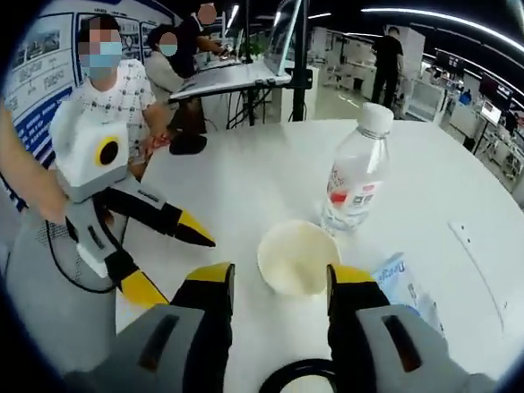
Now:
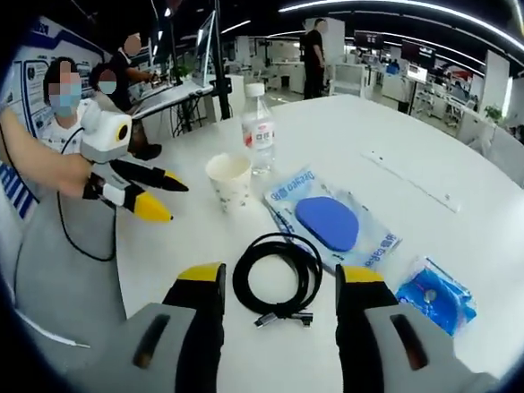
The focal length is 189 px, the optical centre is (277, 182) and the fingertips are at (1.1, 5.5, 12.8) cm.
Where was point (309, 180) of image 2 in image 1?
[398, 273]
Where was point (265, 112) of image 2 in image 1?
[378, 165]
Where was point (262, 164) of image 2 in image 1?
[344, 227]
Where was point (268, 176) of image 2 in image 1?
[346, 243]
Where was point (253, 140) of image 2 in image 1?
[347, 202]
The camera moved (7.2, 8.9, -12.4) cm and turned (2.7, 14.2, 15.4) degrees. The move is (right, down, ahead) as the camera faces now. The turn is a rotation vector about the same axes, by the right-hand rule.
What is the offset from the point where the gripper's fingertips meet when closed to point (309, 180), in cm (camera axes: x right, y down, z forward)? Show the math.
Match in image 1: (398, 273)
Lens distortion: too large to triangulate
Depth by eye ≈ 33.5 cm
Right of the camera = (x − centre x) × depth / focal length = (309 − 277) × 33.5 / 189 = 5.7 cm
Down from the camera = (y − centre y) × depth / focal length = (180 − 182) × 33.5 / 189 = -0.4 cm
From the fingertips = (right, down, depth) − fingertips = (5.7, -0.4, 33.5) − (1.1, 5.5, 12.8) = (4.6, -5.9, 20.7) cm
Is that point where the fingertips would close? no
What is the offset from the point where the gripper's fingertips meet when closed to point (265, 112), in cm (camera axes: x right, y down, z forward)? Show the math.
Match in image 1: (378, 165)
Lens distortion: too large to triangulate
Depth by eye ≈ 31.2 cm
Right of the camera ≈ -2.1 cm
Down from the camera ≈ -12.3 cm
From the fingertips = (right, down, depth) − fingertips = (-2.1, -12.3, 31.2) − (1.1, 5.5, 12.8) = (-3.2, -17.8, 18.4) cm
Is that point where the fingertips would close? no
